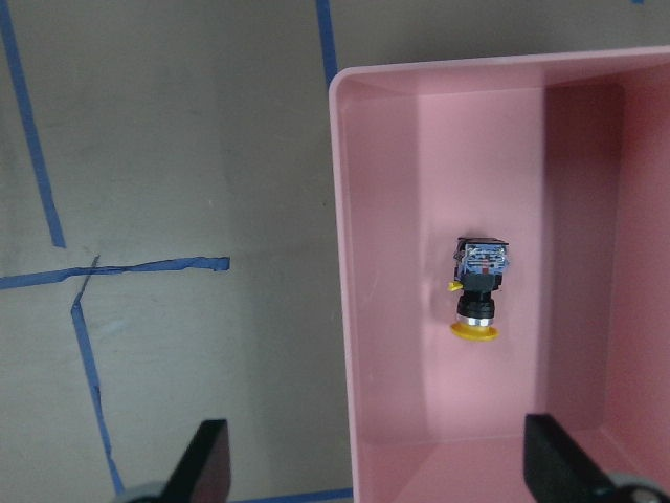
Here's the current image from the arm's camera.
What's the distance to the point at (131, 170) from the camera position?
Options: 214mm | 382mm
382mm
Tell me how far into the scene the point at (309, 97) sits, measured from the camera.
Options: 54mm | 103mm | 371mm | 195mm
371mm
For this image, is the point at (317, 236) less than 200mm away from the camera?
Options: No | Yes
No
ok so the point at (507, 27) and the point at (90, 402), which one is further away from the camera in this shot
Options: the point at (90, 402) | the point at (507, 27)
the point at (90, 402)
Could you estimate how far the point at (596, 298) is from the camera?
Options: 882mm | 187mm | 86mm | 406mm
406mm
